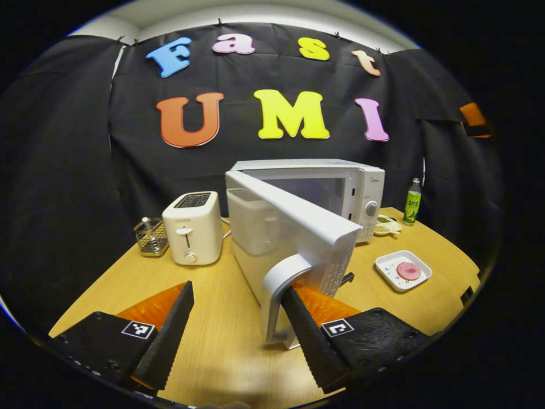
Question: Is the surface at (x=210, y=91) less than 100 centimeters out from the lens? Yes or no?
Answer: yes

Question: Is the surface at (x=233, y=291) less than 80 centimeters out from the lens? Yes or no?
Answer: yes

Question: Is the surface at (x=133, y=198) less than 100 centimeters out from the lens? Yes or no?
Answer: yes

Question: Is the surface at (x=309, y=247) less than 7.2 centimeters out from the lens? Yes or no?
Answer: no

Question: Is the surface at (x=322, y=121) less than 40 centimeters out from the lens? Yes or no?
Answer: no

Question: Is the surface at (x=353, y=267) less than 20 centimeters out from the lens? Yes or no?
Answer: no

